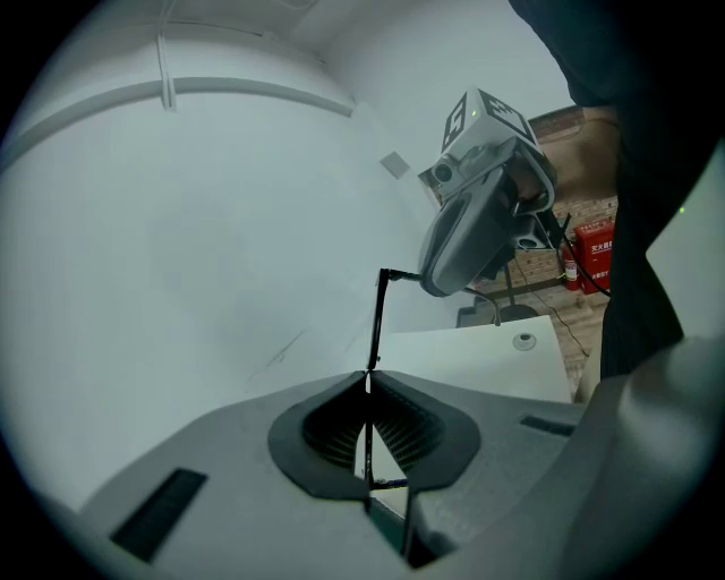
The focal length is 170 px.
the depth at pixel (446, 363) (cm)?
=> 45.6 centimeters.
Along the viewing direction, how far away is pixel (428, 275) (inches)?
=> Its depth is about 4.8 inches.
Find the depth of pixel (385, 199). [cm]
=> 103.9 centimeters.
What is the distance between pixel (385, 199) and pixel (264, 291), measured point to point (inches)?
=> 37.1 inches or so.
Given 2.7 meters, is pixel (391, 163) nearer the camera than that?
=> yes
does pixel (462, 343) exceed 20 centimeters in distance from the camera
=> yes
